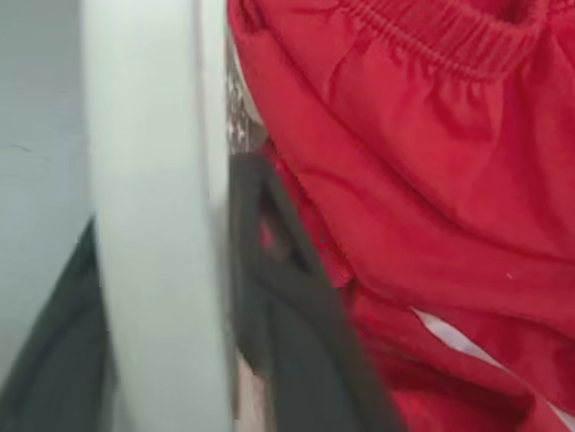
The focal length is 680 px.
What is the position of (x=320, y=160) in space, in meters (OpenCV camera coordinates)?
(0.008, -0.014, 0.175)

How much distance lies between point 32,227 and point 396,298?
0.12 metres

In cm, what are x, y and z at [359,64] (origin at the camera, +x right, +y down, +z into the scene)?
(1.8, -3.7, 16.6)

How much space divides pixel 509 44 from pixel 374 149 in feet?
0.13

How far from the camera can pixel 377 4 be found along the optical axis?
16.3 cm

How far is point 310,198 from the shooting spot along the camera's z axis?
7.09 inches

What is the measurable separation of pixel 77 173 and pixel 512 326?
141 millimetres

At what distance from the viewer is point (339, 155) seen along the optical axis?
6.88 inches

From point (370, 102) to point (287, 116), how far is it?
21 mm

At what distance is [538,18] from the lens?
0.17 metres

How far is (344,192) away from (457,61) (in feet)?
0.14

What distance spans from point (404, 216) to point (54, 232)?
0.376 feet

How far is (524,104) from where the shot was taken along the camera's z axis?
0.18 metres

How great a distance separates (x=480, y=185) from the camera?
7.15 inches

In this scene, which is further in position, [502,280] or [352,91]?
[502,280]

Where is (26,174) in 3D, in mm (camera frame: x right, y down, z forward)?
(-87, -13, 216)

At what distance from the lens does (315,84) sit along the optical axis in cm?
16.9

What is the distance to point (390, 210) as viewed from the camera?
18.0 cm

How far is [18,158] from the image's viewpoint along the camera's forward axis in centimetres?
21.5
